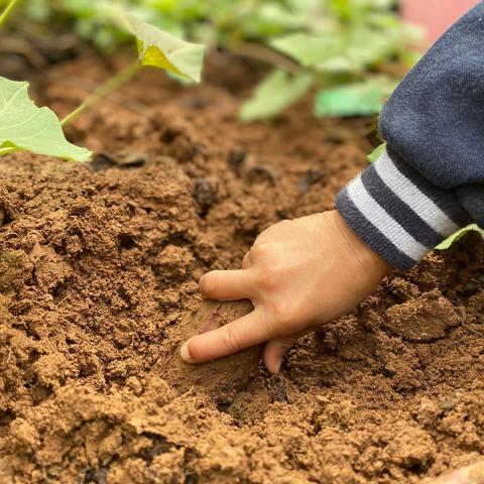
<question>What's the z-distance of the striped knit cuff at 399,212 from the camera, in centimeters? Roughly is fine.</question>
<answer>Roughly 73 centimeters.</answer>
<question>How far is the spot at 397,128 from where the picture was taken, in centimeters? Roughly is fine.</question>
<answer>About 72 centimeters from the camera.</answer>
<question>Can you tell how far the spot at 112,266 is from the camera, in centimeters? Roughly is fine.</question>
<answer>Somewhere near 79 centimeters.</answer>
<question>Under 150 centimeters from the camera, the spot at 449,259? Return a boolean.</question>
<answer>true</answer>
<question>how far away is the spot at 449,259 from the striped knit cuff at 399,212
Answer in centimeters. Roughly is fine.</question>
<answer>Somewhere around 9 centimeters.</answer>
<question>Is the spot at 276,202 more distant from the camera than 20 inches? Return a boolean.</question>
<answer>true</answer>
